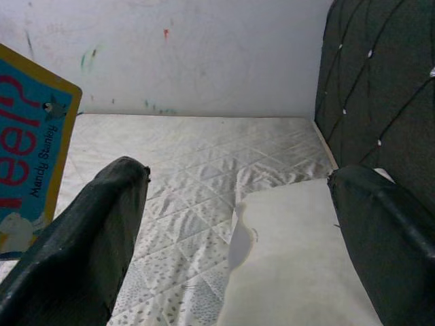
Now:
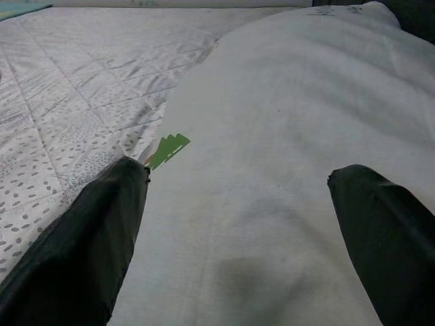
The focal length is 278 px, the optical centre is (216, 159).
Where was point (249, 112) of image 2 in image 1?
out of view
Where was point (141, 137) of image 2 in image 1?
[181, 302]
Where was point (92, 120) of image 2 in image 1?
[134, 278]
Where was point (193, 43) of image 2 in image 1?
[214, 167]
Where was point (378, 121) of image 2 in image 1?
out of view
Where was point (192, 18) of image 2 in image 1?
[209, 131]
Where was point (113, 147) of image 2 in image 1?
[157, 319]
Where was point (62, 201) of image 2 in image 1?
out of view
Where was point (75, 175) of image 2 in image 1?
out of view
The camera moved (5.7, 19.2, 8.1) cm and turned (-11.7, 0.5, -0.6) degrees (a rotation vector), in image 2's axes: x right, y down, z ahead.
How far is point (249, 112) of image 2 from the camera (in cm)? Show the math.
Same point in image 1: out of view, so can't triangulate
Depth by eye ≈ 19.6 cm
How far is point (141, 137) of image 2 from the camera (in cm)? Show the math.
Same point in image 1: (181, 302)
Lens distortion: small
Without the rotation = (181, 302) rotated by (11.7, -0.5, 0.6) degrees = (180, 236)
Parallax in y = 236 − 137 = 99 px
Pixels from centre = 236 − 159 = 77 px
Depth = (focal length × move down − pixels from centre × move ahead) / parallax = (278 × 19.2 − 77 × 8.1) / 99 = (5337.6 − 623.7) / 99 = 4713.9 / 99 = 47.6 cm
